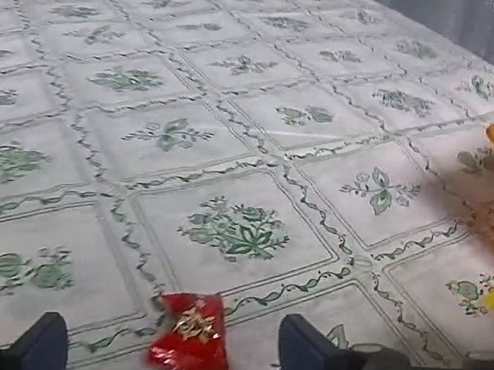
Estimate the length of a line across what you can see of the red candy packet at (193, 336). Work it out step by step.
True size ≈ 2.5 cm
Edge pixels: (158, 336), (224, 336)
Size in the image = 224 - 158 = 66 px
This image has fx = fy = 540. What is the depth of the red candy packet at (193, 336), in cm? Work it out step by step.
Distance from the camera = focal length * true size / size in the image = 540 * 2.5 / 66 = 20.5 cm
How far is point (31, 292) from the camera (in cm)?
22.6
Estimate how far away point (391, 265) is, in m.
0.253
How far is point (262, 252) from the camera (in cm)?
25.7
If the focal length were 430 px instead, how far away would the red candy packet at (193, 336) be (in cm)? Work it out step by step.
Distance from the camera = focal length * true size / size in the image = 430 * 2.5 / 66 = 16.3 cm
